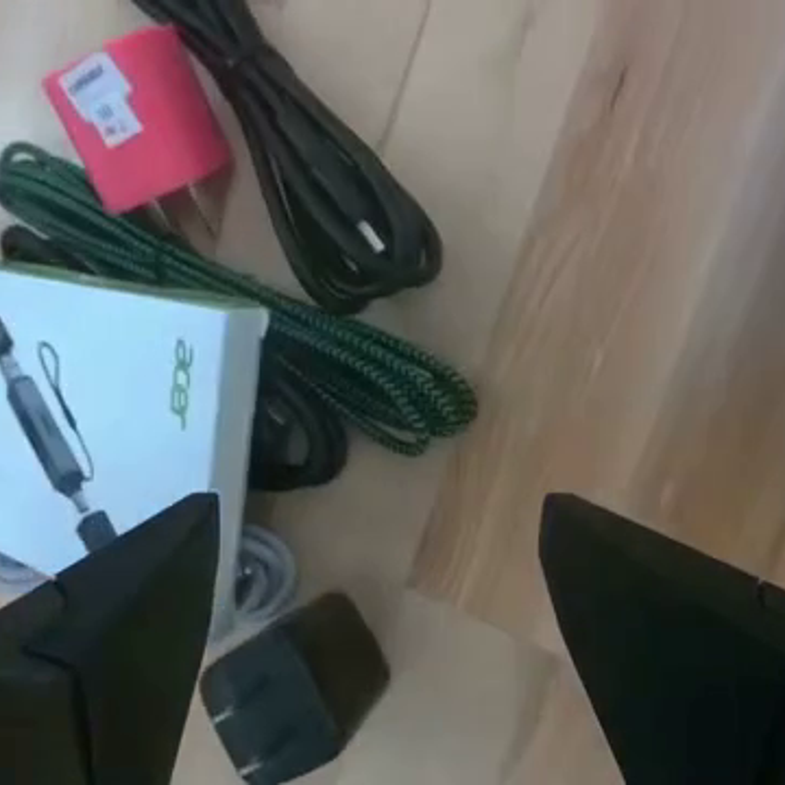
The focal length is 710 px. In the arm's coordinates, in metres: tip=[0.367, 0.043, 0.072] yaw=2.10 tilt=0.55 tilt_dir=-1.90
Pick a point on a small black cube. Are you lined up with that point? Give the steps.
Small black cube: at (295, 681)
Going straight down, the gripper lands at: (475, 483)
Offset right in the image ~ -0.036 m
Offset up in the image ~ -0.045 m
Image right, in the arm's axes = (cos(yaw), sin(yaw)) = (cos(2.10), sin(2.10)) = (-0.505, 0.863)
Image up, in the arm's axes = (-sin(yaw), cos(yaw)) = (-0.863, -0.505)
Move = offset right * image right + offset up * image up = -0.036 * (-0.505, 0.863) + (-0.045) * (-0.863, -0.505) = (0.057, -0.008) m
New position = tip + move = (0.367, 0.043) + (0.057, -0.008) = (0.424, 0.035) m
Distance to move = sqrt(0.057**2 + (-0.008)**2) = 0.058 m
Lined up (within 0.02 m)? 0.058 >= 0.02, so no
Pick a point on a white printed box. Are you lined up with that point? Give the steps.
White printed box: at (94, 413)
Going straight down, the gripper lands at: (475, 483)
Offset right in the image ~ -0.088 m
Offset up in the image ~ 0.018 m
Image right, in the arm's axes = (cos(yaw), sin(yaw)) = (cos(2.10), sin(2.10)) = (-0.505, 0.863)
Image up, in the arm's axes = (-sin(yaw), cos(yaw)) = (-0.863, -0.505)
Move = offset right * image right + offset up * image up = -0.088 * (-0.505, 0.863) + 0.018 * (-0.863, -0.505) = (0.029, -0.085) m
New position = tip + move = (0.367, 0.043) + (0.029, -0.085) = (0.396, -0.042) m
Distance to move = sqrt(0.029**2 + (-0.085)**2) = 0.090 m
Lined up (within 0.02 m)? 0.090 >= 0.02, so no
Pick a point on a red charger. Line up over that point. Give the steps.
Red charger: at (138, 121)
Going straight down, the gripper lands at: (475, 483)
Offset right in the image ~ -0.079 m
Offset up in the image ~ 0.093 m
Image right, in the arm's axes = (cos(yaw), sin(yaw)) = (cos(2.10), sin(2.10)) = (-0.505, 0.863)
Image up, in the arm's axes = (-sin(yaw), cos(yaw)) = (-0.863, -0.505)
Move = offset right * image right + offset up * image up = -0.079 * (-0.505, 0.863) + 0.093 * (-0.863, -0.505) = (-0.040, -0.115) m
New position = tip + move = (0.367, 0.043) + (-0.040, -0.115) = (0.327, -0.072) m
Distance to move = sqrt((-0.040)**2 + (-0.115)**2) = 0.122 m
Lined up before moving (within 0.02 m)? 0.122 >= 0.02, so no
